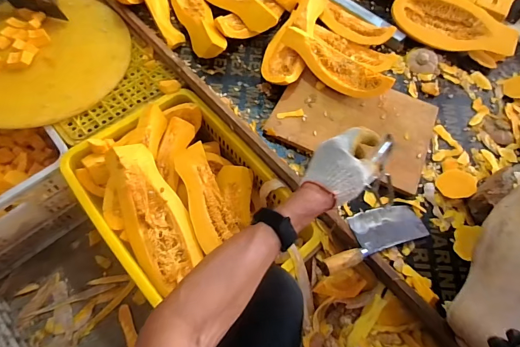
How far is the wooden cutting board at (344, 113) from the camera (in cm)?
86.3
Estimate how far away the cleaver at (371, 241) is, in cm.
71.8
